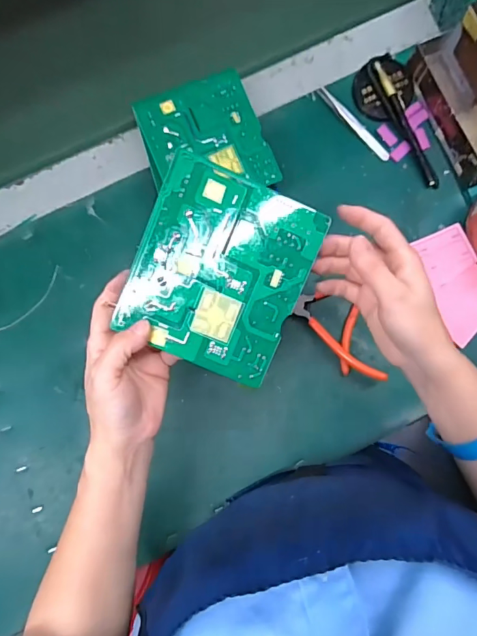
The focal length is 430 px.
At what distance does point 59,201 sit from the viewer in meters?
0.517

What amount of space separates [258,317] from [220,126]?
0.849ft

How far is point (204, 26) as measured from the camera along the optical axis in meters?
0.584

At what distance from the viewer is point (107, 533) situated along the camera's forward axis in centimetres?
30.4

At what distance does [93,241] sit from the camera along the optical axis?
19.85 inches

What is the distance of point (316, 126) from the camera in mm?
528

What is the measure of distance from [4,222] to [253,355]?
14.23 inches

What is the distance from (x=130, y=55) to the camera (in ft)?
1.936

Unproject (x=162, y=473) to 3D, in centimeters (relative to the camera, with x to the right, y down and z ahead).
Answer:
(-8.2, 17.2, 45.7)

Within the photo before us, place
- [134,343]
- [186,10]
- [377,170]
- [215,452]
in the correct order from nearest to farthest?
[134,343] → [215,452] → [377,170] → [186,10]

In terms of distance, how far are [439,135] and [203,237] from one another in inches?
14.15

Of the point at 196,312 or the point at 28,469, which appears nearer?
the point at 196,312

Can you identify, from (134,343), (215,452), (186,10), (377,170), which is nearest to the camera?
(134,343)

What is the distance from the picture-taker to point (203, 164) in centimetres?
30.9

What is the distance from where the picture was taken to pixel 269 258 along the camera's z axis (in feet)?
1.011

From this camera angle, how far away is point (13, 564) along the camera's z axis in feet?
1.426

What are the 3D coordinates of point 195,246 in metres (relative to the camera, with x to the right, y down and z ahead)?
(-0.028, -0.047, 0.311)

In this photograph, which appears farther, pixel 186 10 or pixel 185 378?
pixel 186 10

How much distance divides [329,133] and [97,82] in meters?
0.300

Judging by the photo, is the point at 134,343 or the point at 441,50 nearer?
the point at 134,343

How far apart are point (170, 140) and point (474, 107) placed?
33.9cm

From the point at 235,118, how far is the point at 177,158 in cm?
19.8

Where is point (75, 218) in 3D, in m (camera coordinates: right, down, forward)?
(-0.178, -0.104, 0.510)
